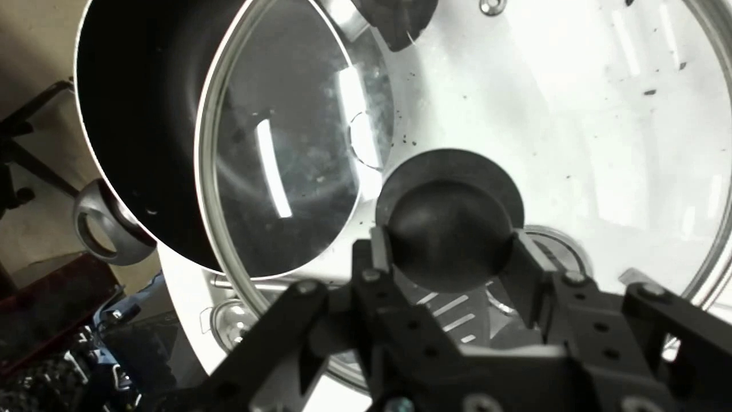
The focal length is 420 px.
(1) Which sits closer to the camera, the spot at pixel (587,207) or the pot at (148,114), in this frame?
Solution: spot at pixel (587,207)
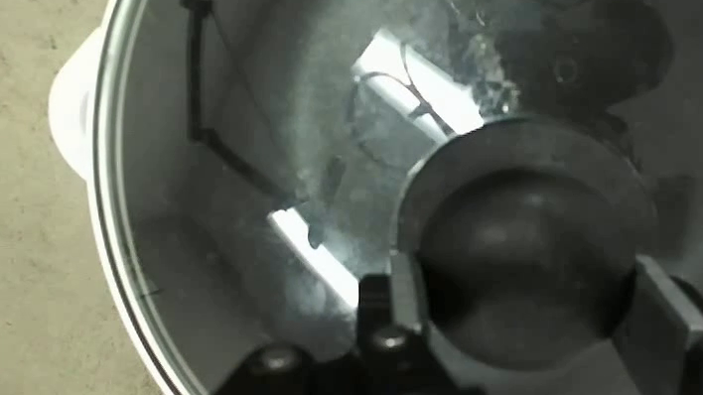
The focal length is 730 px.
(2) Which sits closer to the camera, the spot at pixel (404,378) or the spot at pixel (502,156), in this frame?
Solution: spot at pixel (404,378)
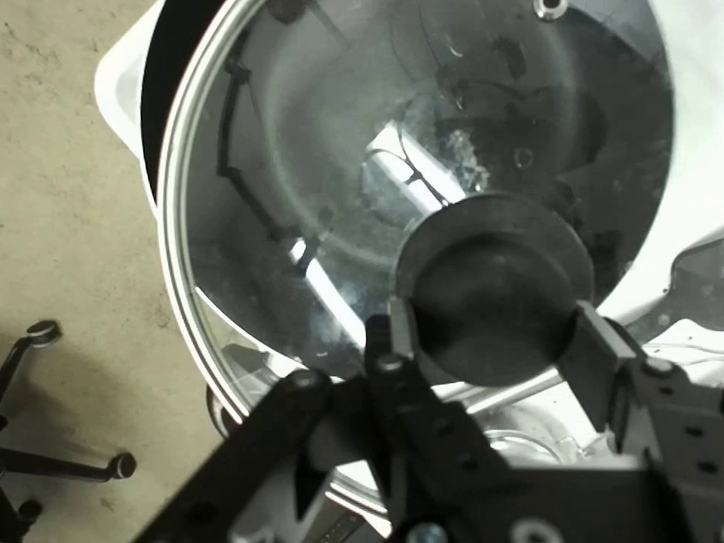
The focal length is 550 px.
(3) Which sits closer to the camera, the lid at (352,189) or the spot at pixel (592,476), in this frame?
Solution: spot at pixel (592,476)
